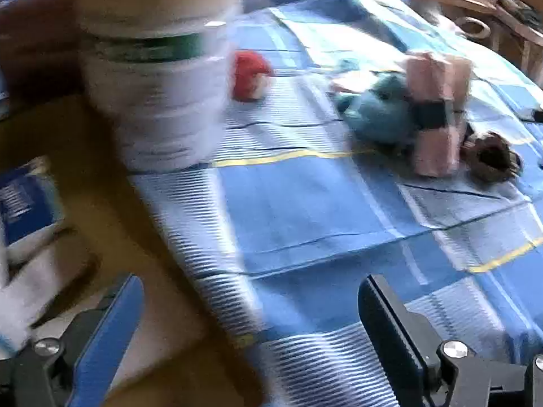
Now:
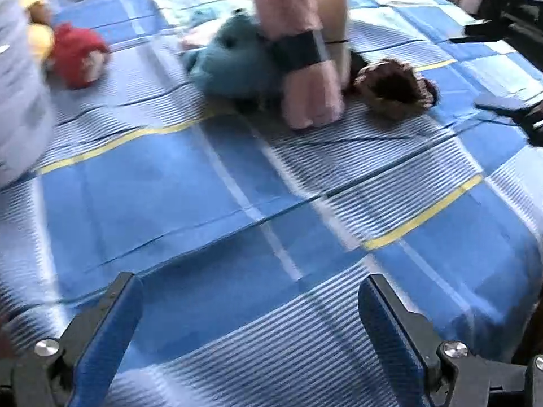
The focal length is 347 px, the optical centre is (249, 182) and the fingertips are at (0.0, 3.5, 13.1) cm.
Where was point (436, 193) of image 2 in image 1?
[514, 243]
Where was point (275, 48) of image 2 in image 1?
[416, 108]
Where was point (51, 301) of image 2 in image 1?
[234, 272]
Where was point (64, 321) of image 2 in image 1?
[249, 289]
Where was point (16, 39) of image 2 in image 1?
[230, 50]
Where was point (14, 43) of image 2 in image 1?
[229, 52]
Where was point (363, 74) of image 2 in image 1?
[473, 142]
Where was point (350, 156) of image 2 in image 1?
[457, 203]
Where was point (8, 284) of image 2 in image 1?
[193, 251]
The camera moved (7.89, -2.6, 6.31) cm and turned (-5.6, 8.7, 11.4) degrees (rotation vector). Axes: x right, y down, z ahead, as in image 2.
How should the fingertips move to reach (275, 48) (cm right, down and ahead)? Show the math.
Match in image 1: (416, 108)
Lens distortion: too large to triangulate
Depth ≈ 26.7 cm
Right of the camera ≈ 2.1 cm
Down from the camera ≈ -10.9 cm
From the fingertips = (right, down, depth) - fingertips = (2.1, -10.9, 26.7) - (0.0, 3.5, 13.1) = (2.1, -14.4, 13.6) cm
If I closed now, would that point be between the fingertips? no
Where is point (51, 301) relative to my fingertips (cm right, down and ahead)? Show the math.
Match in image 1: (234, 272)
Lens distortion: too large to triangulate
Depth ≈ 16.4 cm
Right of the camera ≈ -11.2 cm
Down from the camera ≈ 6.7 cm
From the fingertips = (right, down, depth) - fingertips = (-11.2, 6.7, 16.4) - (0.0, 3.5, 13.1) = (-11.2, 3.2, 3.3) cm
If I closed now, would that point be between the fingertips? no
